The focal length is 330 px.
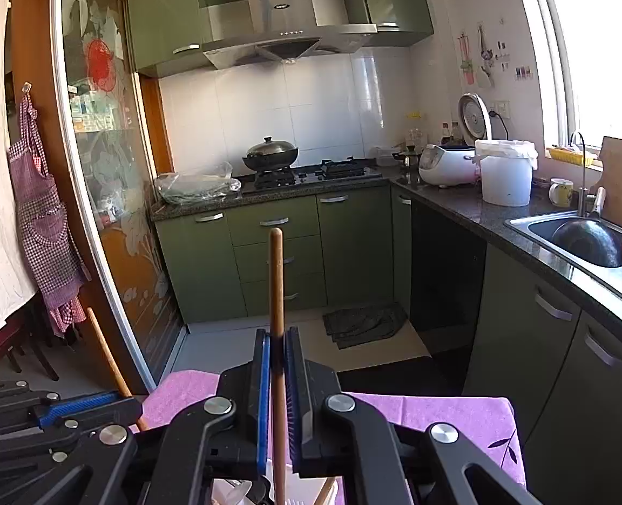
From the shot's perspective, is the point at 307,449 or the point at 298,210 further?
the point at 298,210

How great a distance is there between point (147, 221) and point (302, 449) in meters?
1.78

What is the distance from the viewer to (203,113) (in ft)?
6.42

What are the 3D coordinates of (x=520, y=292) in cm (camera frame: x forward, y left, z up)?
(72.7, -54.0, -9.6)

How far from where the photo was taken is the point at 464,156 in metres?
1.25

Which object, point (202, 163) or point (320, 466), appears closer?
point (320, 466)

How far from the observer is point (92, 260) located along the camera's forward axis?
1114 millimetres

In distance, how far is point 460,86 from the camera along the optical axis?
1565mm

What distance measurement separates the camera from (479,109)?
1232mm

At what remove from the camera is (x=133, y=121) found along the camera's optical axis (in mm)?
1541

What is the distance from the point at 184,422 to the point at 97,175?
1.43m

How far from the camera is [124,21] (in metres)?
1.36

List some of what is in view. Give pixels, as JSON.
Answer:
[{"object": "lighter wooden stick", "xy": [276, 282]}]

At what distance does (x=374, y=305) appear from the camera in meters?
1.99

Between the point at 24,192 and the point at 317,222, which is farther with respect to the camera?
the point at 317,222

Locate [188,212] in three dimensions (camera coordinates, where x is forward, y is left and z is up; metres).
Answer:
(1.645, 0.636, 0.211)

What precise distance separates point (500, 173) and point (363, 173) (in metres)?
0.92

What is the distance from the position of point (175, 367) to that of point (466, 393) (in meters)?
1.45
